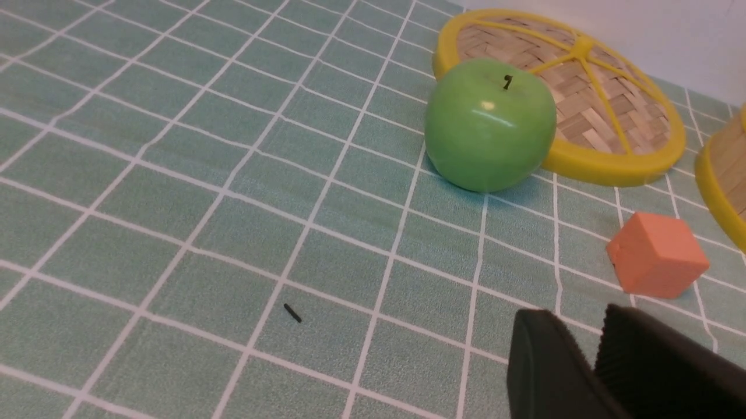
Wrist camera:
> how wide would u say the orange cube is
approximately 2.1 inches
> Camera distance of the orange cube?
approximately 11.4 inches
